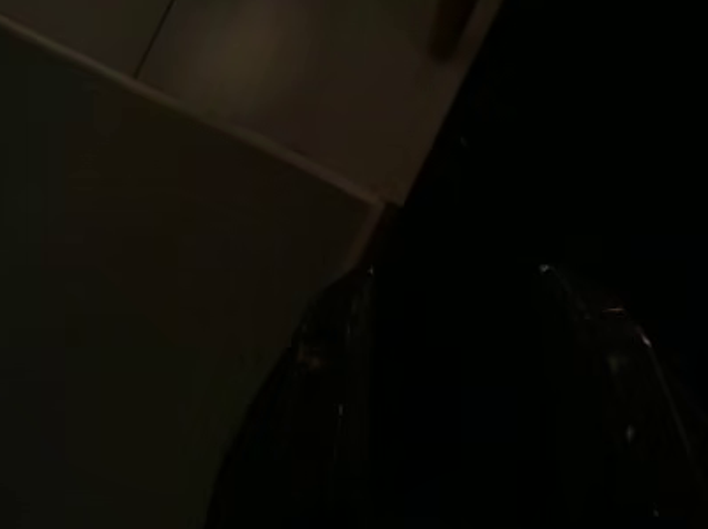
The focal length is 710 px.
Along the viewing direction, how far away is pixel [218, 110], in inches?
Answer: 30
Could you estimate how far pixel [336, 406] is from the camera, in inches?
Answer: 3
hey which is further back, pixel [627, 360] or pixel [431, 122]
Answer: pixel [431, 122]
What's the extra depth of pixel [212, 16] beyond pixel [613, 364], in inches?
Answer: 27
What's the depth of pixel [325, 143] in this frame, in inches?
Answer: 29
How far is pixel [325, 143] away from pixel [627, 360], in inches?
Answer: 26
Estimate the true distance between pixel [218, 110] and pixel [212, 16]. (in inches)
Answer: 4
